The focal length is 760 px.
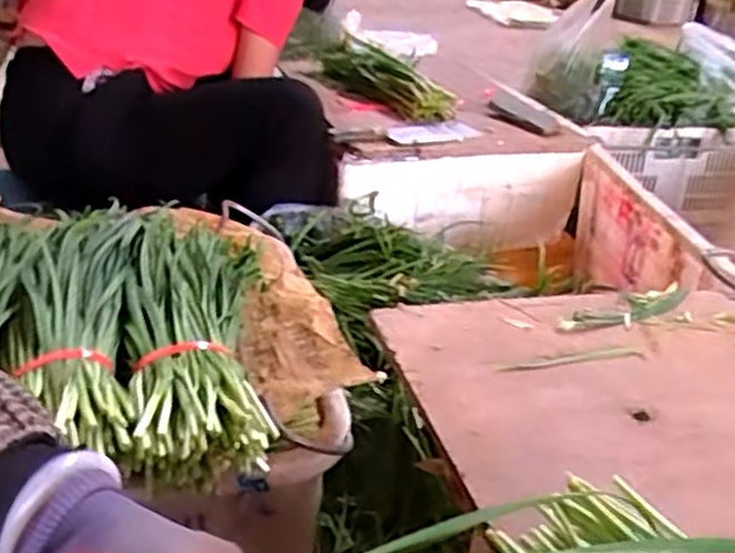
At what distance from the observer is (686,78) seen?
1657 millimetres

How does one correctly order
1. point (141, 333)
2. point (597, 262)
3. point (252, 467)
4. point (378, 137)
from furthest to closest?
point (597, 262), point (378, 137), point (141, 333), point (252, 467)

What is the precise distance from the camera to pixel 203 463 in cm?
60.1

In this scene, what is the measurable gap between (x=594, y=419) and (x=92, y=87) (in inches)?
42.62

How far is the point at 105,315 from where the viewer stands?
0.724 m

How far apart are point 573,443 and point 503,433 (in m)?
0.063

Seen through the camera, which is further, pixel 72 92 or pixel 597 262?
pixel 597 262

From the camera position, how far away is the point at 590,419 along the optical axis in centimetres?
72.1

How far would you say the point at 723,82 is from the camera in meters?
1.680

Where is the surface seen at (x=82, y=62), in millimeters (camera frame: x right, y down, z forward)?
(-517, -388, 1377)

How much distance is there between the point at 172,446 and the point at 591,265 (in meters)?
1.179

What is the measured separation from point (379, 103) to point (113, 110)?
0.531 m

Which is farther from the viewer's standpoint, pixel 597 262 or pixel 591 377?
pixel 597 262

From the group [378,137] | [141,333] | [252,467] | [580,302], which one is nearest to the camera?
[252,467]

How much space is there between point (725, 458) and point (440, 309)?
34.5 cm

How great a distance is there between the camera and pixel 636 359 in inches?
32.52

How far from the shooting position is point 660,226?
1256 mm

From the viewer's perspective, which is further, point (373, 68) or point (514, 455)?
point (373, 68)

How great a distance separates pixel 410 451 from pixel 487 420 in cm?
33.4

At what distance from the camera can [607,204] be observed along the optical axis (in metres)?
1.490

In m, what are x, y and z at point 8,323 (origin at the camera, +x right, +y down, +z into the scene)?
(-0.338, 0.044, 0.713)

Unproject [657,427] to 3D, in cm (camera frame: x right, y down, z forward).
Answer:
(27.7, 14.4, 72.3)

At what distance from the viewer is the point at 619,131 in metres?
1.619
